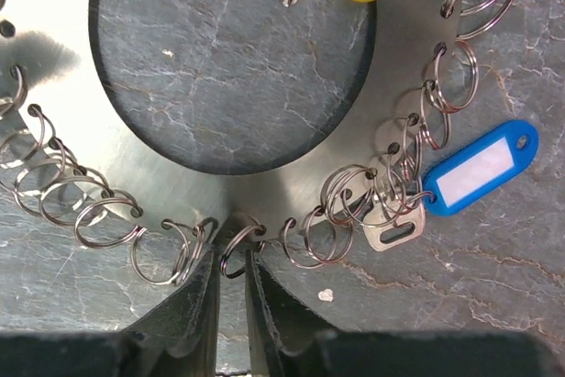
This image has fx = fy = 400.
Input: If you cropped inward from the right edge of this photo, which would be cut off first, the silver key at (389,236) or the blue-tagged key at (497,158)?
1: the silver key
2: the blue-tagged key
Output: 2
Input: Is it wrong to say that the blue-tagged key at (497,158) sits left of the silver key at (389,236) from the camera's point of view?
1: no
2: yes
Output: 2
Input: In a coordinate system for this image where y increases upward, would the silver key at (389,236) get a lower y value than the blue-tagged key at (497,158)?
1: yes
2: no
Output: 1
